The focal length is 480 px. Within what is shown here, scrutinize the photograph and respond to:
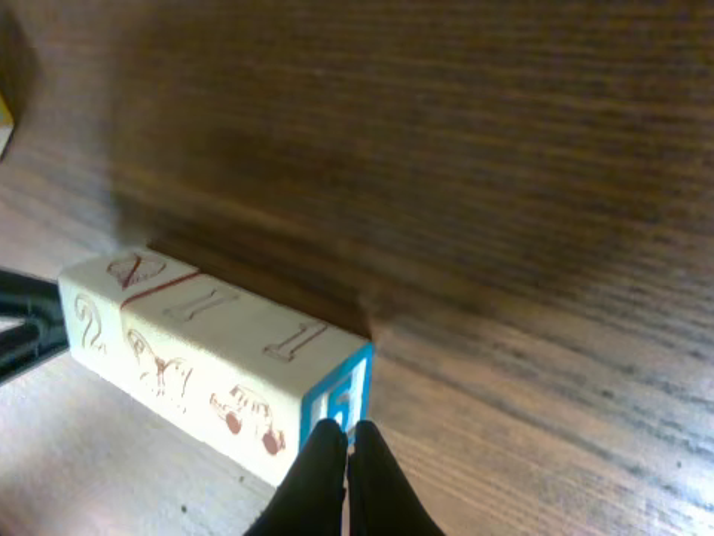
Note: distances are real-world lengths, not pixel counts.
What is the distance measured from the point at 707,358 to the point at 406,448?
7.1 cm

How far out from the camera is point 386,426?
0.129 m

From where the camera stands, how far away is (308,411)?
10.3 cm

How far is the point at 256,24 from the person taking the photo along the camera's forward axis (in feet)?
0.380

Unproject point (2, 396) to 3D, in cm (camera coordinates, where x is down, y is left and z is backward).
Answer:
(7.8, 21.6, -28.5)

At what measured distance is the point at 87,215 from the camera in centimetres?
17.8

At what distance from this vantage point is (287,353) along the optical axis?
11.3 centimetres

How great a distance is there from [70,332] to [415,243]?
11.0 cm

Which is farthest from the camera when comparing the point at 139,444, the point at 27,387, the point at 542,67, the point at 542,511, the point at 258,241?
the point at 27,387

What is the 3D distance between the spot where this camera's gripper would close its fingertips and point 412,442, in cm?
3.7

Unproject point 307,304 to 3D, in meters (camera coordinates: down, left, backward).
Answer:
(0.010, 0.014, -0.132)

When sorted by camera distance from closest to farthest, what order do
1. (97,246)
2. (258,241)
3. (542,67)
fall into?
(542,67)
(258,241)
(97,246)

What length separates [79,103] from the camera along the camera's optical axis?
16.2cm

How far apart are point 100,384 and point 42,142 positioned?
10.6cm

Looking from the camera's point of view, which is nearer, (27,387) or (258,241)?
(258,241)

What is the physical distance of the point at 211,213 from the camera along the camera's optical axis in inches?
5.58

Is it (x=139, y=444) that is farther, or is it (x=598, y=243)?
(x=139, y=444)

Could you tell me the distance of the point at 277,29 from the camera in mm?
113

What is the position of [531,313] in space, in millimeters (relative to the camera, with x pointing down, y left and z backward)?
(9, -36, -100)

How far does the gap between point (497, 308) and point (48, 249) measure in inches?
7.49

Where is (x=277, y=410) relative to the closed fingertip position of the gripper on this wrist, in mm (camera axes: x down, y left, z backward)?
(-4, 14, -8)

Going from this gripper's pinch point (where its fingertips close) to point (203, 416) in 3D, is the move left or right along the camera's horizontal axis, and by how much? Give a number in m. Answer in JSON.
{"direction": "left", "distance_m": 0.036}

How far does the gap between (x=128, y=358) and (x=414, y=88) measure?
10.2 centimetres

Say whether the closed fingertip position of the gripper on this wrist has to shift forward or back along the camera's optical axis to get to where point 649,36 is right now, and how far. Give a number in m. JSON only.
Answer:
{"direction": "back", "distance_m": 0.017}

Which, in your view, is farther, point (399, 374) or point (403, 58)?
point (399, 374)

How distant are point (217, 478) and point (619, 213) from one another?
164mm

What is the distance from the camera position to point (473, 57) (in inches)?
3.64
